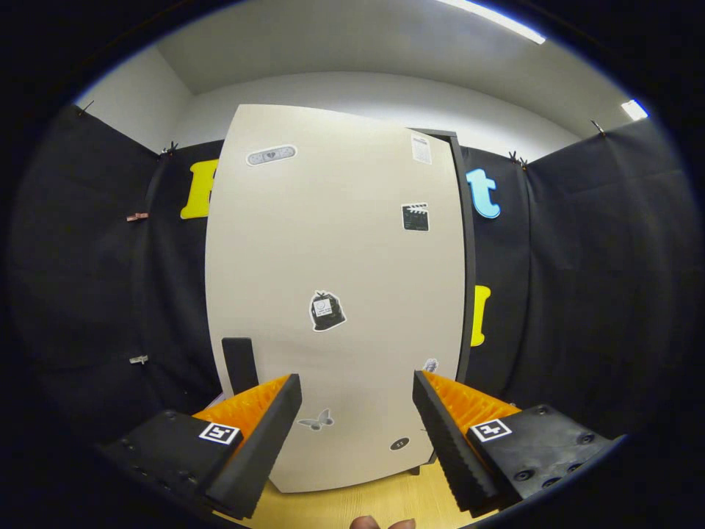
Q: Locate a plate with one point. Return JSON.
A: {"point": null}
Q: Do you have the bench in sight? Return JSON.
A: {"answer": false}
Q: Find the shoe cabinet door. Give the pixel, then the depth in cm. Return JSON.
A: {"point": [334, 294], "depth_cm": 28.6}
